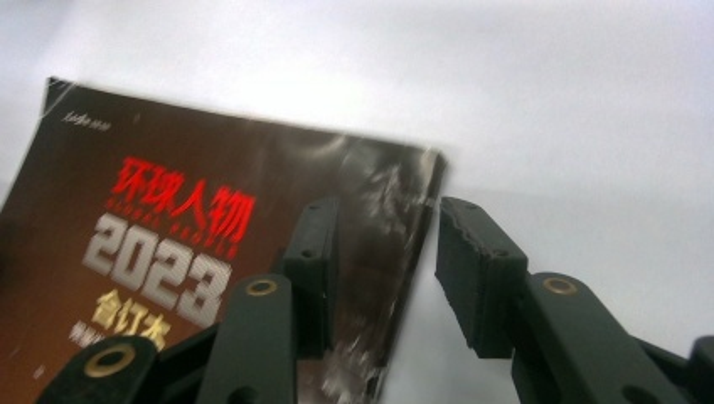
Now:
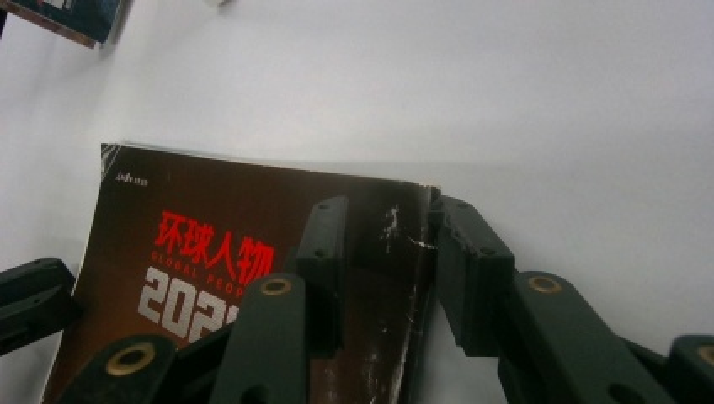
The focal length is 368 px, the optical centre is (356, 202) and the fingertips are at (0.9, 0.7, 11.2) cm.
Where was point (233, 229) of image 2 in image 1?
[207, 178]
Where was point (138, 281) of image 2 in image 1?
[87, 231]
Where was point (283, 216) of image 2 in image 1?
[267, 171]
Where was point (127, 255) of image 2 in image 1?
[73, 202]
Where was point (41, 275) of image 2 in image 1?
out of view
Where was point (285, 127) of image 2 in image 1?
[275, 86]
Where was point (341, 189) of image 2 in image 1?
[331, 150]
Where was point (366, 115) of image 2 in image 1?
[361, 85]
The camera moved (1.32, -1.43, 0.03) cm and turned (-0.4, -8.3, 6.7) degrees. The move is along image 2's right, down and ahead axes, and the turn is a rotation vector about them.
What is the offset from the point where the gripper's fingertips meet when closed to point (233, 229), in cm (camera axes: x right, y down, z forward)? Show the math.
Match in image 1: (207, 178)
Lens distortion: small
Without the rotation = (207, 178) rotated by (0.4, 8.3, -6.7) degrees = (264, 190)
Parallax in y = 190 − 229 = -39 px
Pixels from centre = 190 − 202 = -12 px
Depth = (focal length × move down − pixels from centre × move ahead) ÷ parallax = (368 × (-1.43) − (-12) × 0.03) ÷ (-39) = (-526.24 − (-0.36)) ÷ (-39) = -525.88 ÷ (-39) = 13.5 cm
Right of the camera = (x − centre x) × depth ÷ focal length = (233 − 356) × 13.5 ÷ 368 = -4.5 cm
Down from the camera = (y − centre y) × depth ÷ focal length = (229 − 202) × 13.5 ÷ 368 = 1.0 cm
Offset = (right, down, depth) − fingertips = (-4.5, 1.0, 13.5) − (0.9, 0.7, 11.2) = (-5.4, 0.3, 2.3) cm
Between the fingers? no
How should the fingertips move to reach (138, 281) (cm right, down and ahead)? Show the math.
Match in image 1: (87, 231)
Lens distortion: small
Without the rotation = (87, 231) rotated by (0.4, 8.3, -6.7) degrees = (166, 252)
Parallax in y = 252 − 281 = -29 px
Pixels from centre = 252 − 202 = 50 px
Depth = (focal length × move down − pixels from centre × move ahead) ÷ parallax = (368 × (-1.43) − 50 × 0.03) ÷ (-29) = (-526.24 − 1.5) ÷ (-29) = -527.74 ÷ (-29) = 18.2 cm
Right of the camera ≈ -10.9 cm
Down from the camera ≈ 4.0 cm
Offset = (right, down, depth) − fingertips = (-10.9, 4.0, 18.2) − (0.9, 0.7, 11.2) = (-11.8, 3.3, 7.0) cm
Between the fingers? no
